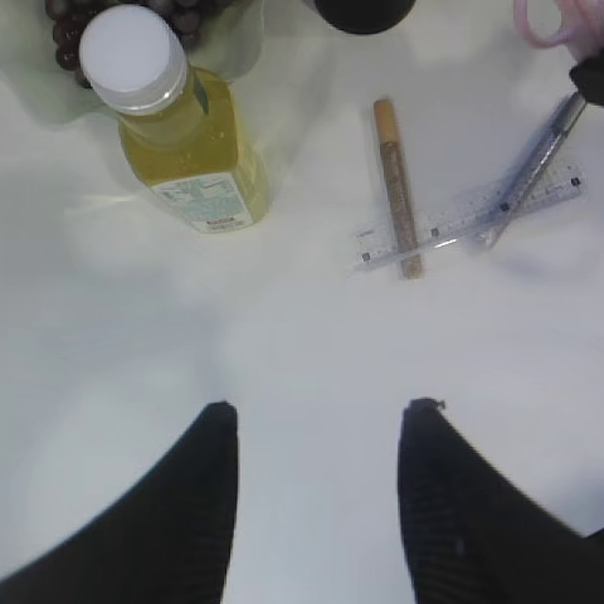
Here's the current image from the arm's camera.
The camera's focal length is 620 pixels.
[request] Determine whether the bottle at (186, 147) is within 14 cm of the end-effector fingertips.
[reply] No
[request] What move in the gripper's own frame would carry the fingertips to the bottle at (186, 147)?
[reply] Left by 6.2 cm / up by 2.5 cm / forward by 20.4 cm
